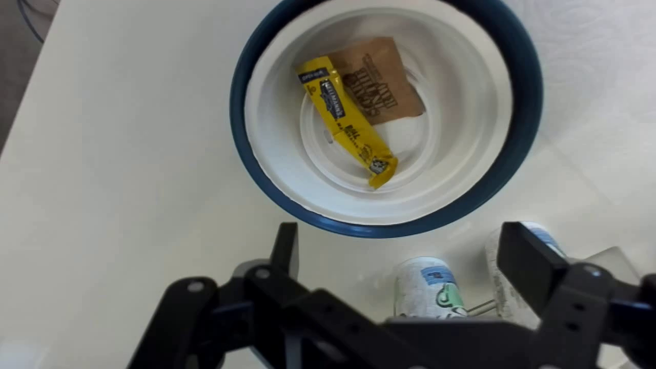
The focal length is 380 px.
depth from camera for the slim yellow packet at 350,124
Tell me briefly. Looking through the camera, the slim yellow packet at 350,124 is about 24 cm away.
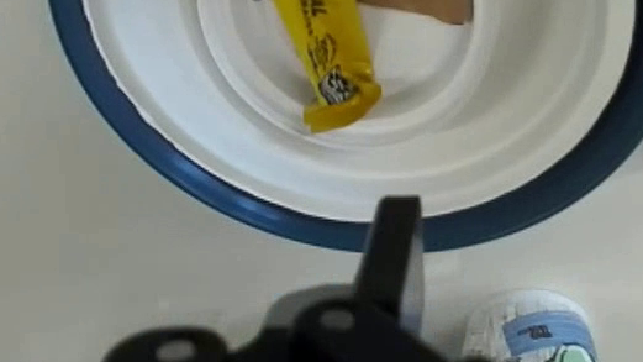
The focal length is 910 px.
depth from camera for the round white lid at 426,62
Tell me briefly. Looking through the camera, the round white lid at 426,62 is about 30 cm away.
